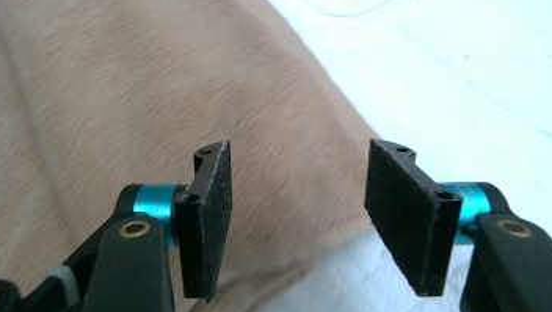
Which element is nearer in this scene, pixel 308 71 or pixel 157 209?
pixel 157 209

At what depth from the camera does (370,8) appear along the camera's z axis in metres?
0.207

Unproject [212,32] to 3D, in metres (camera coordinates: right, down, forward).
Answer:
(-0.038, -0.074, 0.202)

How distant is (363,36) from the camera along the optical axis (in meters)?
0.197

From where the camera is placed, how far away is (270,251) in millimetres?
146

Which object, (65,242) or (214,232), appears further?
(65,242)

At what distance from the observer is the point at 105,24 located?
0.215 meters

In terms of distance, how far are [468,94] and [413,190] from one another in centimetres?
12.1

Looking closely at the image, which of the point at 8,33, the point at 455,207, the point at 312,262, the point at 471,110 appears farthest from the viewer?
the point at 8,33

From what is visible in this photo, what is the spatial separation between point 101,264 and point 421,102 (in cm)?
16.3

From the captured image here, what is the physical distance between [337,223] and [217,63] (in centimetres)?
10.8

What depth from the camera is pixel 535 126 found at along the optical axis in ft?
0.541

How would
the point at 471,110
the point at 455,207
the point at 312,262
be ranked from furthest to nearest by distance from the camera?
1. the point at 471,110
2. the point at 312,262
3. the point at 455,207

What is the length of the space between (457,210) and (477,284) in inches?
0.57

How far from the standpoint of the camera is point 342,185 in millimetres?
149

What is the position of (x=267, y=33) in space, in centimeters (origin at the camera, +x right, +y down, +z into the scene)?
(-0.5, -7.1, 19.7)

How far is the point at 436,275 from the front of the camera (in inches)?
3.03

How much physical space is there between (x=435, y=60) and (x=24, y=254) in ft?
0.751

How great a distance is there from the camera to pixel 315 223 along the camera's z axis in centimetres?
14.9

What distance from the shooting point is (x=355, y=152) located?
15.5cm

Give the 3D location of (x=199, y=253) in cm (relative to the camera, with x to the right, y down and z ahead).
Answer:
(-1.6, 2.1, 7.3)

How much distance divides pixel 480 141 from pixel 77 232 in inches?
7.70
